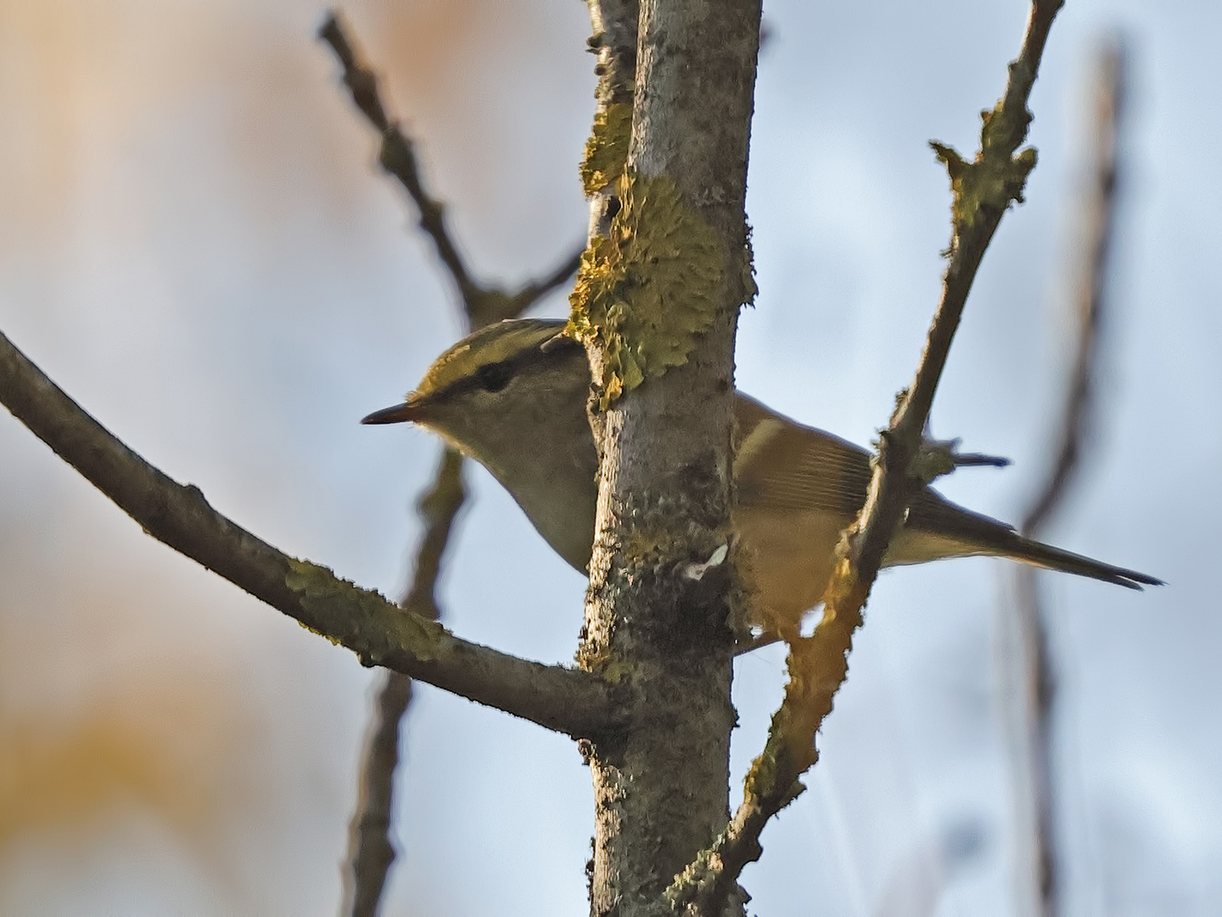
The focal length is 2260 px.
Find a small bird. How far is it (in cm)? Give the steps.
Location: (773, 475)
Opposite edges: (369, 416), (1157, 580)
Apparent size = √((1157 - 369)² + (580 - 416)²) = 805 px
Physical size ≈ 9.7 cm
Depth = focal length × physical size / apparent size = 2260 × 9.7 / 805 = 27.2 cm
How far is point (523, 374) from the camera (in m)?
0.273
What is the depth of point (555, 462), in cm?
26.7
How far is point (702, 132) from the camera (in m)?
0.184
